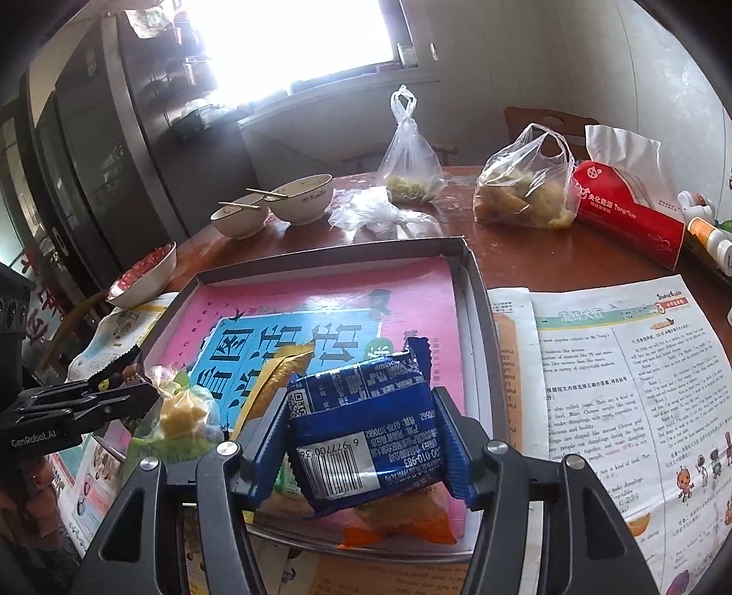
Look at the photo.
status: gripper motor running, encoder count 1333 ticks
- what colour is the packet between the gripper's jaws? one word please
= blue
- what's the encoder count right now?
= The encoder count is 1333 ticks.
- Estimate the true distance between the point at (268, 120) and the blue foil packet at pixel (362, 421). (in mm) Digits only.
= 1347
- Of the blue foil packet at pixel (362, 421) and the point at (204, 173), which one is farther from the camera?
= point at (204, 173)
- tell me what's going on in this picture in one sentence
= A gripper is holding a shiny packet above an open box with other wrapped items in it, on a wooden table with newspapers, bowls and plastic bags around it.
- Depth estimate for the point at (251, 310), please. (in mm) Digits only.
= 258
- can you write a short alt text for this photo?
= A robot gripper holds a wrapped snack over a shallow box on a cluttered table.
